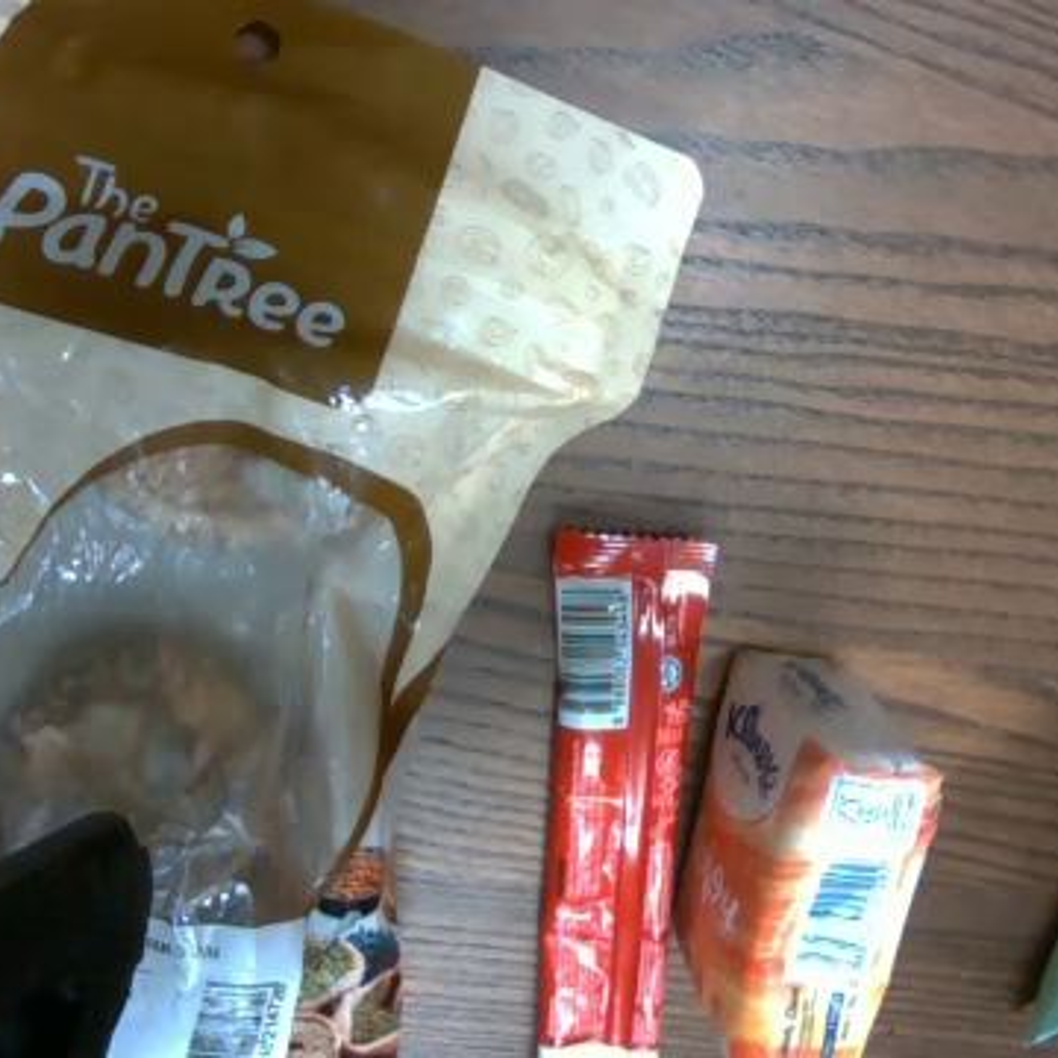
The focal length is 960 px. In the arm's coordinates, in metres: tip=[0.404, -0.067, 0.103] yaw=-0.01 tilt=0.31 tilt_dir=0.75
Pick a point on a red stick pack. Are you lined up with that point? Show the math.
Red stick pack: at (627, 577)
Spot straight below the gripper: (508, 568)
Gap right in the picture ≈ 0.023 m
Gap up in the picture ≈ 0.000 m
Picture right, in the arm's axes = (cos(yaw), sin(yaw)) = (cos(-0.01), sin(-0.01)) = (1.000, -0.010)
Picture up, in the arm's axes = (-sin(yaw), cos(yaw)) = (0.010, 1.000)
Move = gap right × picture right + gap up × picture up = 0.023 × (1.000, -0.010) + 0.000 × (0.010, 1.000) = (0.023, 0.000) m
New position = tip + move = (0.404, -0.067) + (0.023, 0.000) = (0.427, -0.067) m
Distance to move = √(0.023² + 0.000²) = 0.023 m
Lined up (within 0.02 m)? 0.023 ≥ 0.02, so no
